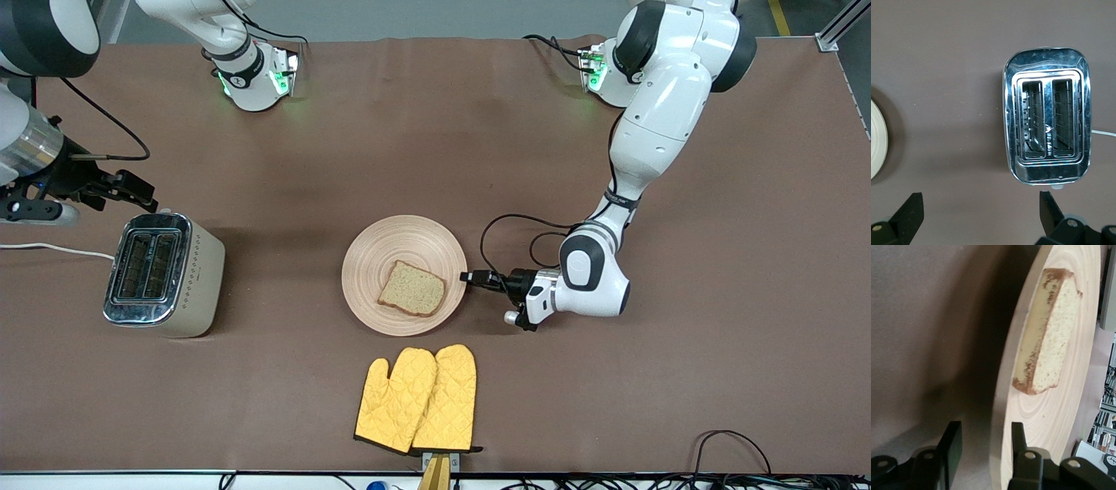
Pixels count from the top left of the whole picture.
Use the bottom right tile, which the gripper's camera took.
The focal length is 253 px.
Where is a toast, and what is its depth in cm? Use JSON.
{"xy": [1054, 337], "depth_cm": 20.5}
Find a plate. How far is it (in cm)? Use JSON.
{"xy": [1051, 419], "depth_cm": 33.5}
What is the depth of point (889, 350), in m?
0.122
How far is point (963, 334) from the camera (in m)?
0.172
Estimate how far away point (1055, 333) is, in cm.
20.6
